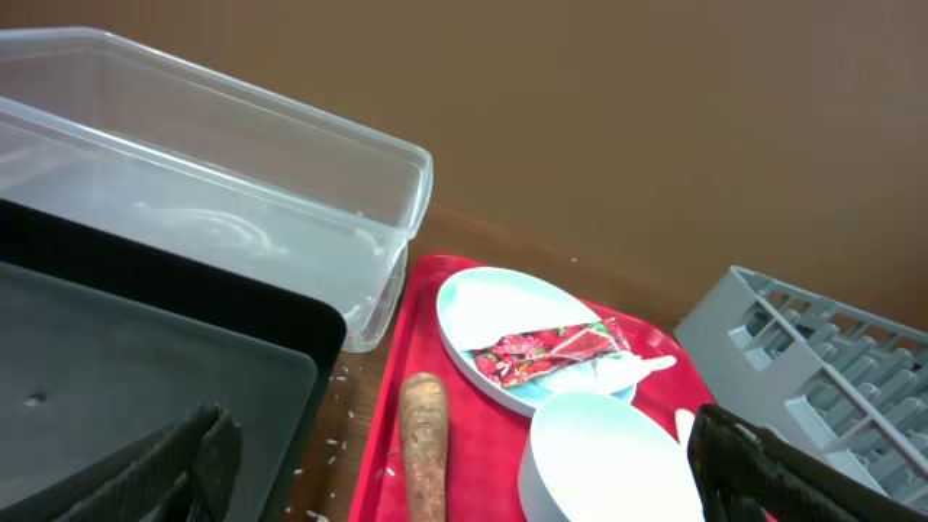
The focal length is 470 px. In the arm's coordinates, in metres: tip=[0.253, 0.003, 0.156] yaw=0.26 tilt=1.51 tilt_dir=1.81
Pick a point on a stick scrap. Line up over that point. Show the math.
Stick scrap: at (422, 444)
Going straight down, the gripper lands: below the image
Error right in the image ≈ 0.031 m
Error up in the image ≈ 0.112 m
Image right, in the arm's axes = (cos(yaw), sin(yaw)) = (cos(0.26), sin(0.26)) = (0.966, 0.257)
Image up, in the arm's axes = (-sin(yaw), cos(yaw)) = (-0.257, 0.966)
Move = error right × image right + error up × image up = 0.031 × (0.966, 0.257) + 0.112 × (-0.257, 0.966) = (0.001, 0.116) m
Goal = tip + move = (0.253, 0.003) + (0.001, 0.116) = (0.254, 0.119) m
Length of the move = √(0.001² + 0.116²) = 0.116 m
Lined up before the move (within 0.02 m)? 0.116 ≥ 0.02, so no
